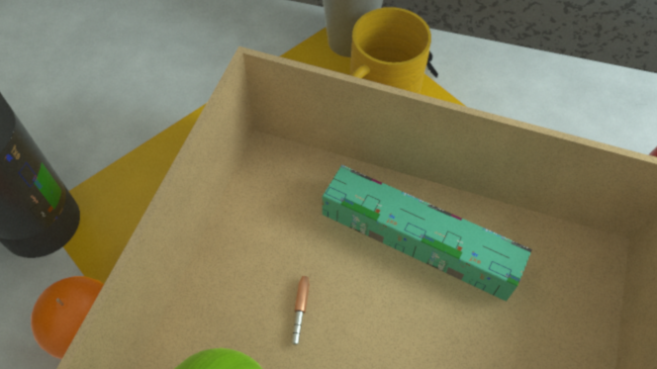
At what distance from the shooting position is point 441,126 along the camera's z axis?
0.544 metres

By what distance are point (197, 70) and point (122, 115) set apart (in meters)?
0.098

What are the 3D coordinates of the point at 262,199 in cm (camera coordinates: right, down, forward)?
(-6.5, 1.5, 60.8)

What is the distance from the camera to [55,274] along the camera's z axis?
568mm

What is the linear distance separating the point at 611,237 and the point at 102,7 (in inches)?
24.82

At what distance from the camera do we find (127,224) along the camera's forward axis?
1.953 ft

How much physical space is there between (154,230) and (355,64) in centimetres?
27.2

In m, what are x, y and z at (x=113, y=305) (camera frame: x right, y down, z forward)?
(-0.157, 0.088, 0.444)

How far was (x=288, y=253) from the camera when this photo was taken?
57.8cm

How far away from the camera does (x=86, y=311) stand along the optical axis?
0.488 metres

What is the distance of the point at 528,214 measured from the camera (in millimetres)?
603

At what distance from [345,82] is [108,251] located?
27.5 centimetres

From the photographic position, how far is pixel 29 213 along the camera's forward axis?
0.519m

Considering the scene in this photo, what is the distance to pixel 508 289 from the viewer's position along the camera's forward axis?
1.758 ft
